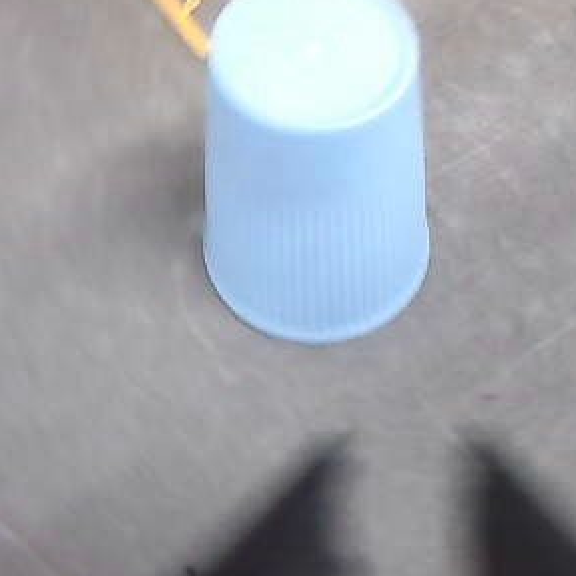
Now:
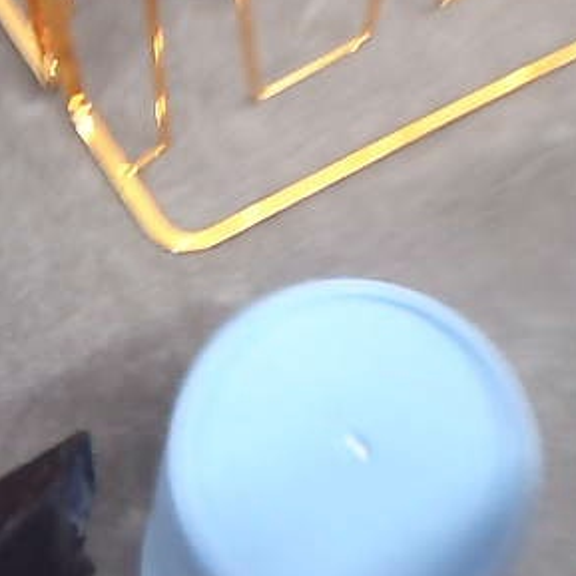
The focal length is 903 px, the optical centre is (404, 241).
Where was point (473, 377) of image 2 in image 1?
[382, 21]
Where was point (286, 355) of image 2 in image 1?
[273, 10]
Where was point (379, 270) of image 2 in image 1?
hidden
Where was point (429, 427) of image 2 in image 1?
[356, 44]
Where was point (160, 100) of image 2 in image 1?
out of view
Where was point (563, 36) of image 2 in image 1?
out of view
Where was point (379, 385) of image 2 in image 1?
[327, 24]
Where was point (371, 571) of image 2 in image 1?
[322, 108]
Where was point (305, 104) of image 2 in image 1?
out of view
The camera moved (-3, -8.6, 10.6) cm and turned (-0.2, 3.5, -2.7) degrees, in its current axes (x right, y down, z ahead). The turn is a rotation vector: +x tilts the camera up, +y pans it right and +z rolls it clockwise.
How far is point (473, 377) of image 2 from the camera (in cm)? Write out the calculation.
Match in image 1: (382, 21)
Lens distortion: small
Without the rotation = (382, 21) rotated by (0.2, -3.5, 2.7) degrees = (337, 15)
Disparity in y = 15 - 377 = -362 px
Pixels from centre = 15 - 241 = -226 px
Depth = (focal length × move down - pixels from centre × move ahead) / disparity = (903 × (-8.6) - (-226) × 10.6) / (-362) = (-7765.8 - (-2395.6)) / (-362) = -5370.2 / (-362) = 14.8 cm
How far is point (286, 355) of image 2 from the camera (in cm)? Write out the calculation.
Match in image 1: (273, 10)
Lens distortion: small
Without the rotation = (273, 10) rotated by (0.2, -3.5, 2.7) degrees = (227, -3)
Disparity in y = -3 - 355 = -358 px
Pixels from centre = -3 - 241 = -244 px
Depth = (focal length × move down - pixels from centre × move ahead) / disparity = (903 × (-8.6) - (-244) × 10.6) / (-358) = (-7765.8 - (-2586.4)) / (-358) = -5179.4 / (-358) = 14.5 cm
